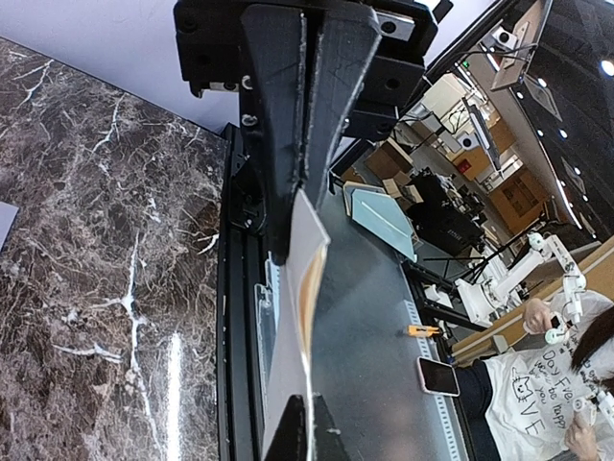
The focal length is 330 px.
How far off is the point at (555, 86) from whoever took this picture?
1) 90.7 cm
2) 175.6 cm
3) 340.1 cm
3) 340.1 cm
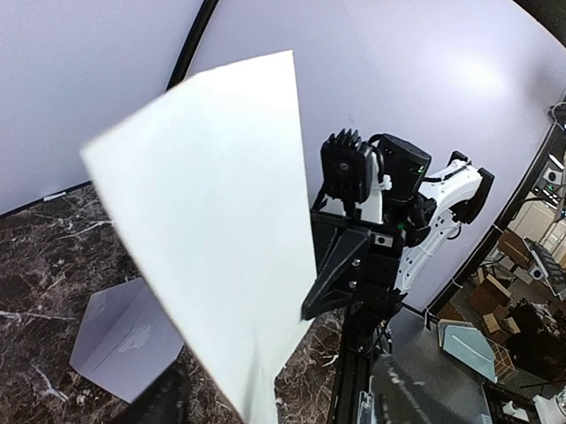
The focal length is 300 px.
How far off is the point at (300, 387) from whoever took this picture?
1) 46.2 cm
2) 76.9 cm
1) 46.2 cm
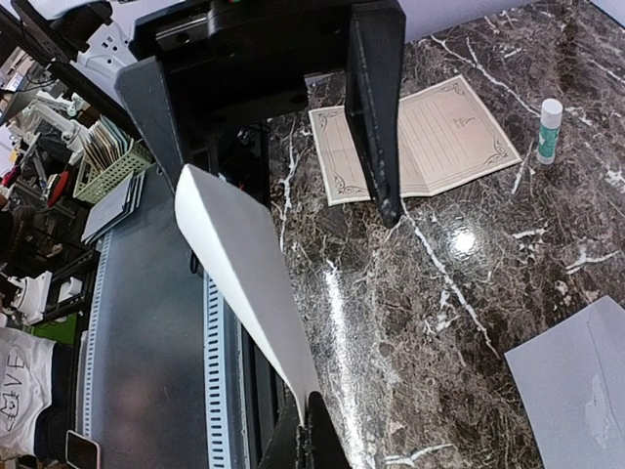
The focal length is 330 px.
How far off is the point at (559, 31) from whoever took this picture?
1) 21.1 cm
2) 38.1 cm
2) 38.1 cm
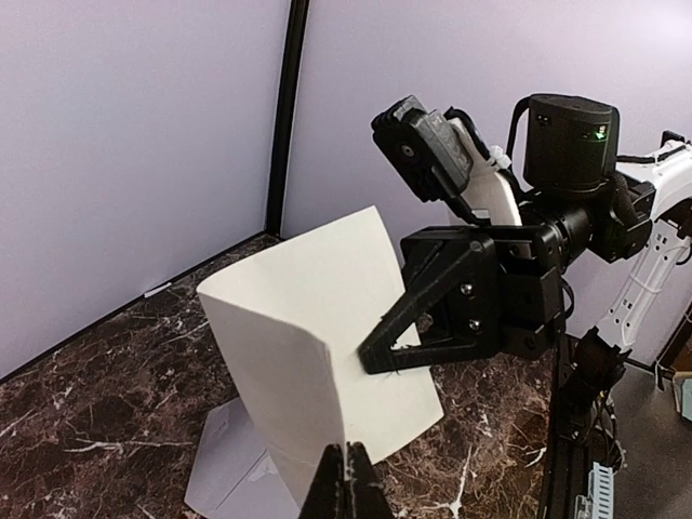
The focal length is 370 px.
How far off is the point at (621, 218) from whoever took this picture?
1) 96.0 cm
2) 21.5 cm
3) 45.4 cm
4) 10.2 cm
2) 21.5 cm
